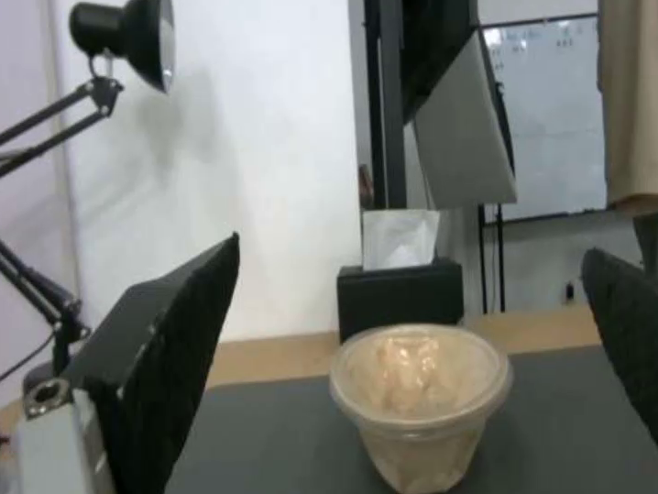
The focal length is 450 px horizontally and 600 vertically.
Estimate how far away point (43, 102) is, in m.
0.794
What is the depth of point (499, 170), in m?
1.829
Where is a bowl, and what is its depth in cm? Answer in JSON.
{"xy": [420, 387], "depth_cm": 46.0}
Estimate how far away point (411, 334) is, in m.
0.490
